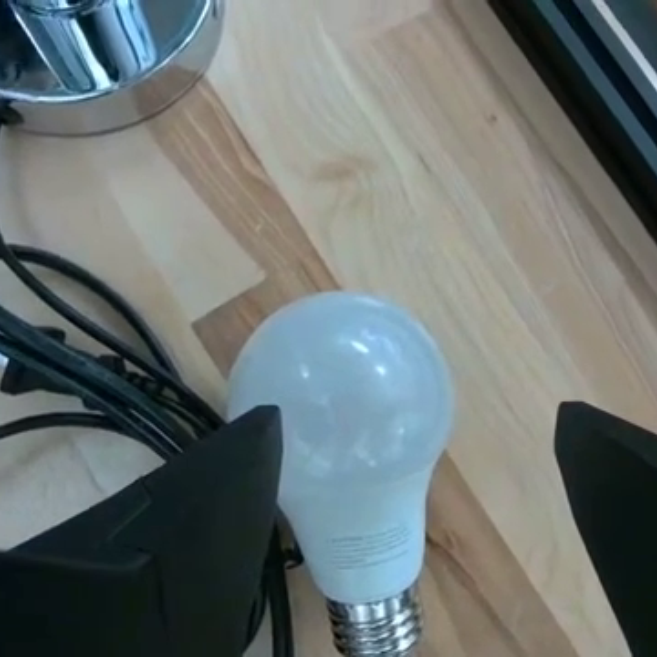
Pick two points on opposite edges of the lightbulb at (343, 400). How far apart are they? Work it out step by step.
Physical span ≈ 7.5 cm
Opposite edges: (297, 301), (421, 570)
Span in the image = √((421 − 297)² + (570 − 301)²) = 296 px
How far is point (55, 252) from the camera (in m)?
0.181
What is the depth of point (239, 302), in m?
0.185
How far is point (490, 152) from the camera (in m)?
0.205
